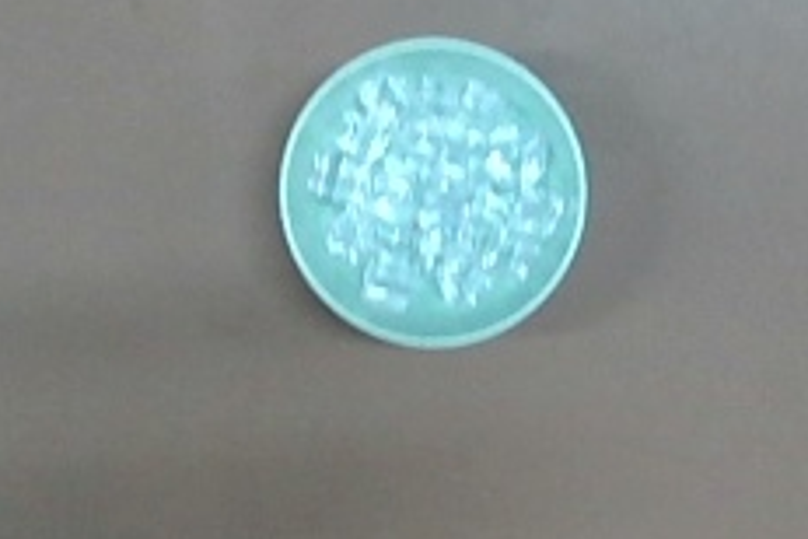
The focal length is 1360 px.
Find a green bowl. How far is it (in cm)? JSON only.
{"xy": [435, 159], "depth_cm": 62.0}
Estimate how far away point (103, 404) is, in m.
0.657
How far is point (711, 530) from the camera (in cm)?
66.9
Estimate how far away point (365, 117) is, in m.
0.616
